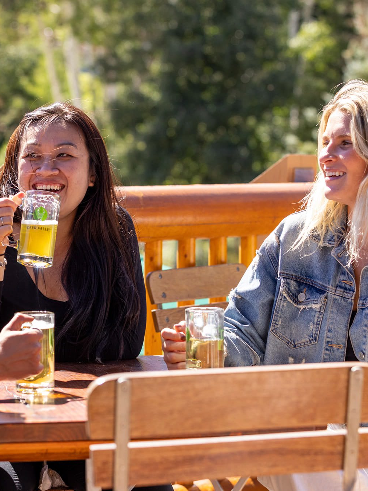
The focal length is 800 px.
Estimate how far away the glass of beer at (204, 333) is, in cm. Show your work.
Opposite edges: (203, 306), (203, 368)
Physical size ≈ 16.6 cm
Size in pixels = 368 − 306 = 62 px
Depth = focal length × physical size / size in pixels = 800 × 16.6 / 62 = 214.2 cm
